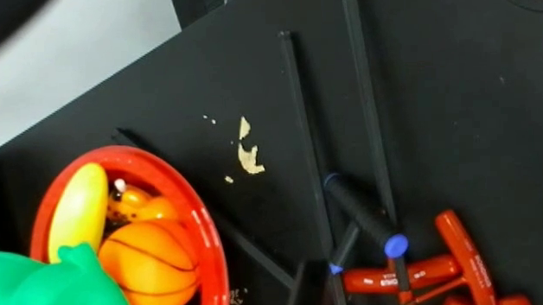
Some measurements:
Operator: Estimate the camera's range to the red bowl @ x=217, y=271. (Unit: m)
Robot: Approximately 0.393 m
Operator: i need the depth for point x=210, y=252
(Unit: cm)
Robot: Approximately 39.5 cm
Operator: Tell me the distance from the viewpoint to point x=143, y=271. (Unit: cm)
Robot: Approximately 38.2 cm
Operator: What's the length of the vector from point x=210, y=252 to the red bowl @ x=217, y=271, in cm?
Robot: Approximately 1.2 cm
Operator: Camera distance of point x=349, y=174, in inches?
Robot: Approximately 15.5 in
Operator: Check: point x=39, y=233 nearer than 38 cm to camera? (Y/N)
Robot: N
